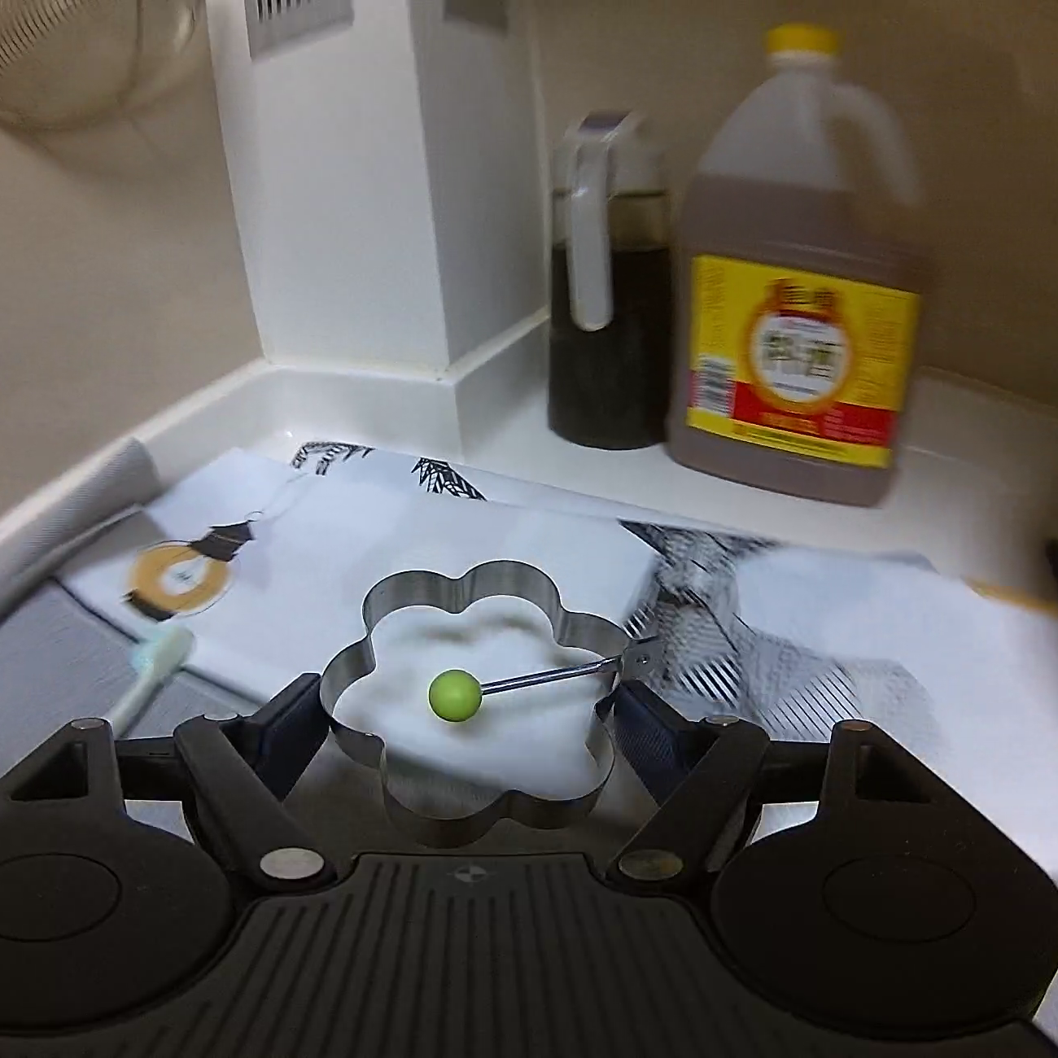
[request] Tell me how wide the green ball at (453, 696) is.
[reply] Around 1.3 cm across.
